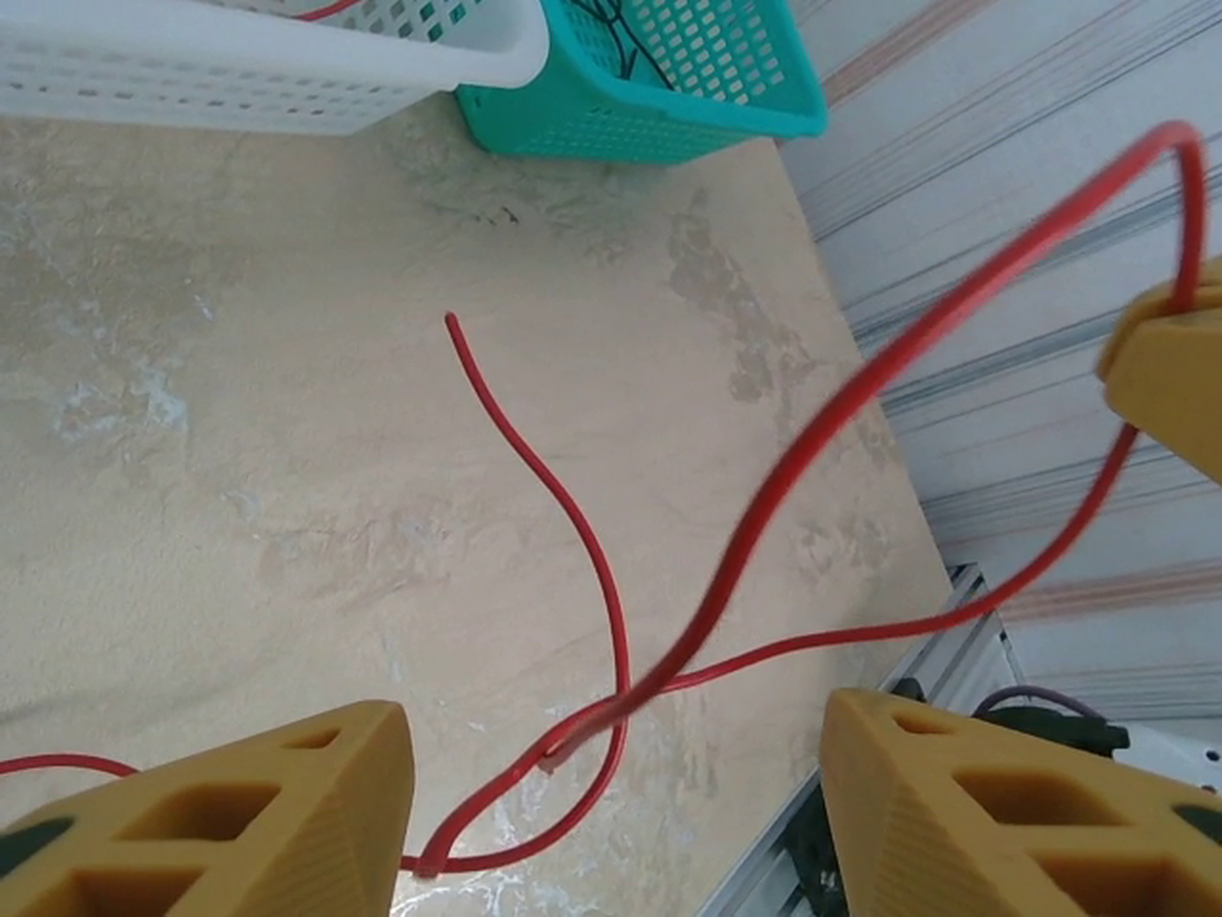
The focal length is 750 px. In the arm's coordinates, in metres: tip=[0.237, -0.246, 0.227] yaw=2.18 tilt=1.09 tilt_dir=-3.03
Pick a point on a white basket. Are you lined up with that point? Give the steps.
White basket: pixel (176, 77)
Where the gripper would land if lowered straight down: (156, 767)
Gap right in the picture ≈ -0.060 m, ignoring height (the point only appears right of the landing spot because of the viewpoint)
Gap up in the picture ≈ 0.206 m
Picture right, in the arm's axes = (cos(yaw), sin(yaw)) = (cos(2.18), sin(2.18)) = (-0.572, 0.820)
Picture up, in the arm's axes = (-sin(yaw), cos(yaw)) = (-0.820, -0.572)
Move = gap right * picture right + gap up * picture up = -0.060 * (-0.572, 0.820) + 0.206 * (-0.820, -0.572) = (-0.135, -0.167) m
Target = tip + move = (0.237, -0.246) + (-0.135, -0.167) = (0.102, -0.413) m
Length of the move = sqrt((-0.135)^2 + (-0.167)^2) = 0.215 m
Lined up (within 0.02 m)? 0.215 >= 0.02, so no
